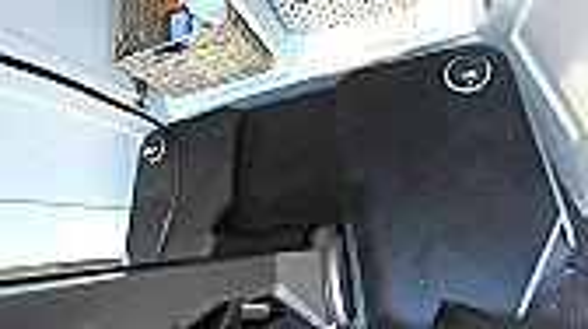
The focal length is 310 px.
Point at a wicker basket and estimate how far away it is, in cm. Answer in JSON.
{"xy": [222, 57], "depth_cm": 67.8}
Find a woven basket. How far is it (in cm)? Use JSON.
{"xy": [306, 15], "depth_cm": 67.5}
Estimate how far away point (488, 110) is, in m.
0.387
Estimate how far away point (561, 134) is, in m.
0.461
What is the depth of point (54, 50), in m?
0.631
